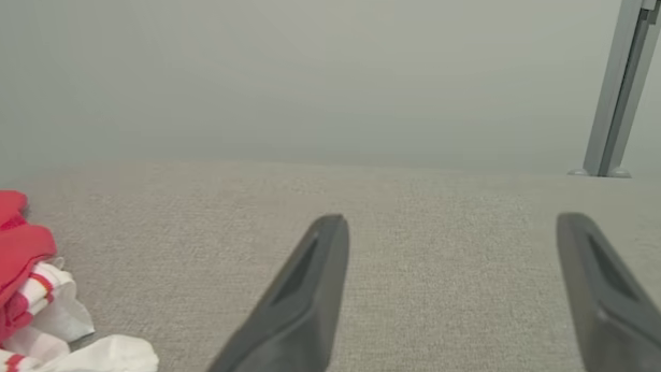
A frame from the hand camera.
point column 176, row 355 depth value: 293 mm
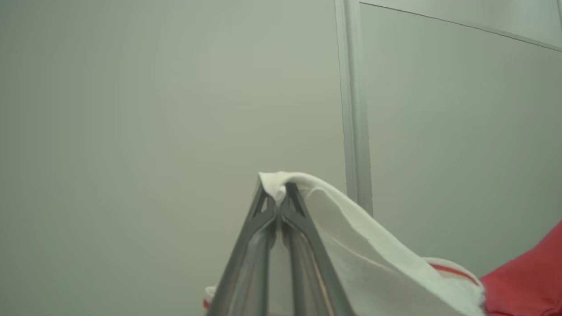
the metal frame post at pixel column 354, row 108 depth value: 450 mm
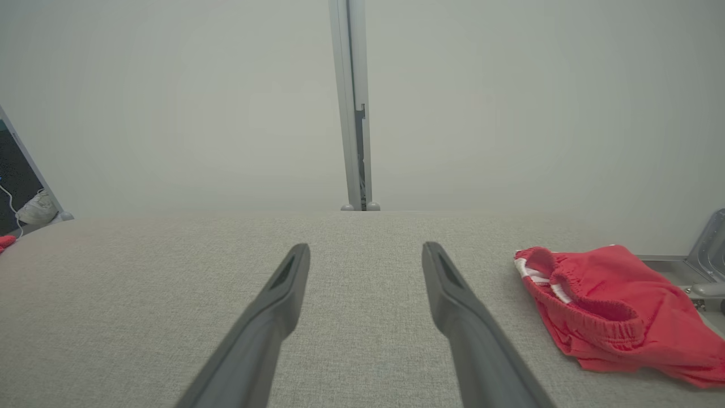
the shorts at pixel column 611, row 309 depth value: 214 mm
